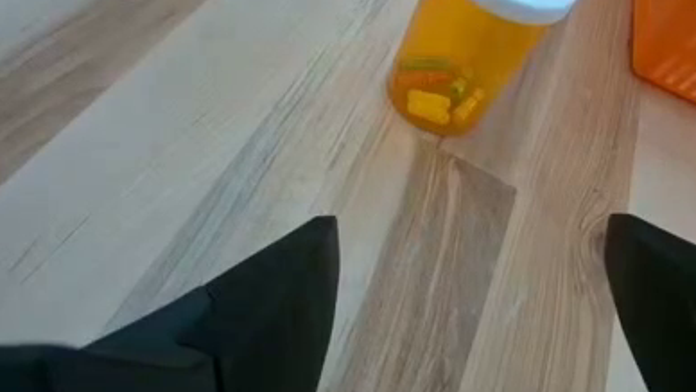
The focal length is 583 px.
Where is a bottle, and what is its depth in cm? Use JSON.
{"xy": [477, 22], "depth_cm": 17.0}
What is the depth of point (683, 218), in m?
0.232
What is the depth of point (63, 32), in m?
0.182
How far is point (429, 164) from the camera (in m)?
0.203
